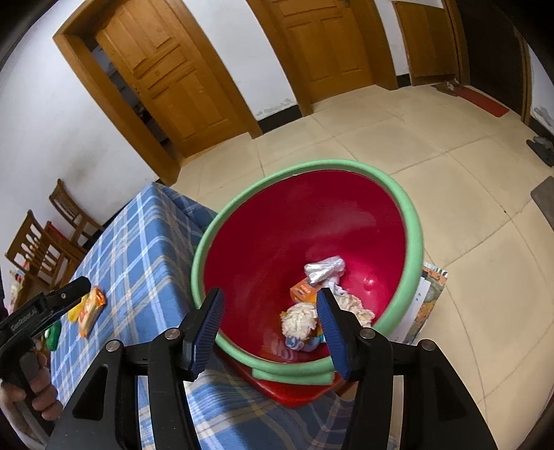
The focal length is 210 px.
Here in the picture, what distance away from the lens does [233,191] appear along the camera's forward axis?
1266 millimetres

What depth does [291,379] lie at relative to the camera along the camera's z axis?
15.1cm

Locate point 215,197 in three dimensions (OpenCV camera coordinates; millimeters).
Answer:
(-357, -254, 1313)

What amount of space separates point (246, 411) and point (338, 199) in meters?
0.265

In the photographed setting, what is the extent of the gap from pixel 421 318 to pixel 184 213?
22.25 inches

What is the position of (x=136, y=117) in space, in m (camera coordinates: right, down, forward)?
(-1.181, -1.045, 1.377)

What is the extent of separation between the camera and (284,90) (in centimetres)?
133.6

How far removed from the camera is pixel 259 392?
16.8 centimetres

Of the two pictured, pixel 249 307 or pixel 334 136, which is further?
pixel 334 136

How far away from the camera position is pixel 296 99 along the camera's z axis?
140.4 centimetres

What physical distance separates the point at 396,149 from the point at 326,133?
19.11 inches

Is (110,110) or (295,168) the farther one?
(110,110)

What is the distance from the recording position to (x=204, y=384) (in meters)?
0.124

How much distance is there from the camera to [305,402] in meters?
0.162

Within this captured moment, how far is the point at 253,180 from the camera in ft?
4.091

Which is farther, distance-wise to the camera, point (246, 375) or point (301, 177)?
point (301, 177)

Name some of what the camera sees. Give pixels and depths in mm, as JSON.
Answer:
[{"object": "crinkled silver foil bag", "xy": [324, 268], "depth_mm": 379}, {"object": "orange carton", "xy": [303, 294], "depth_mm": 378}, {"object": "red basin", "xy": [277, 242], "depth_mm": 352}]

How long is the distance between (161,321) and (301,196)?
0.773 ft
